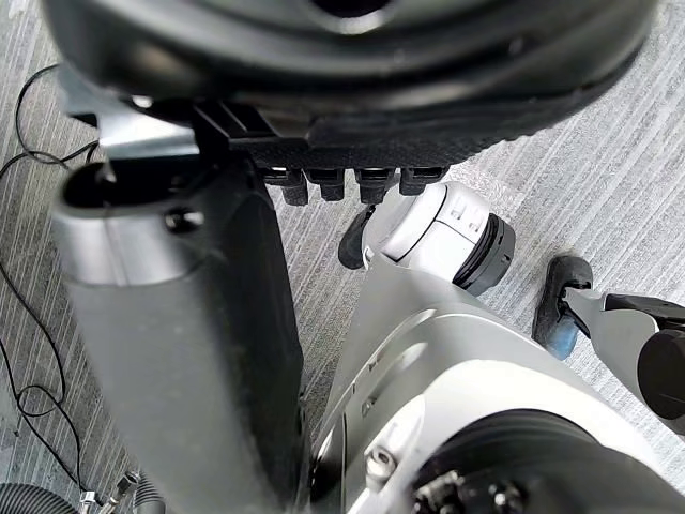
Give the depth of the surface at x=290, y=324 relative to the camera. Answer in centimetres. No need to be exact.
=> 7 cm
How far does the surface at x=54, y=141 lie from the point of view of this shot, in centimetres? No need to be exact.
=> 70 cm
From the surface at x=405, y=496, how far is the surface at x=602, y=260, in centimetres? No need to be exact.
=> 68 cm
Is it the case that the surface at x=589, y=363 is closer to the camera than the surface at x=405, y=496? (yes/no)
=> No
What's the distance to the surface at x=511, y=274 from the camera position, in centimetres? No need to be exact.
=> 61 cm
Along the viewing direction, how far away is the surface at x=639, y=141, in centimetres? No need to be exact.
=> 54 cm
